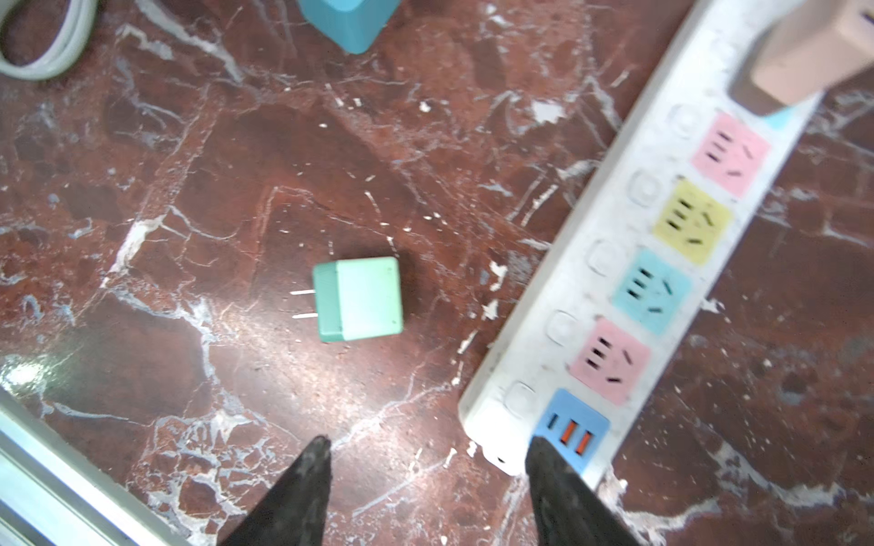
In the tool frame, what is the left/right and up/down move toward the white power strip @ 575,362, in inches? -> 3.2 in to the right and 1.1 in down
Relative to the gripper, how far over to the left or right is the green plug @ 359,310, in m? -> 0.034 m to the left
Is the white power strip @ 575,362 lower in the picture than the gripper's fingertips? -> no
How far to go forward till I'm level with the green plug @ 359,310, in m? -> 0.081 m
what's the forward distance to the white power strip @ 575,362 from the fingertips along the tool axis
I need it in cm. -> 6.6 cm
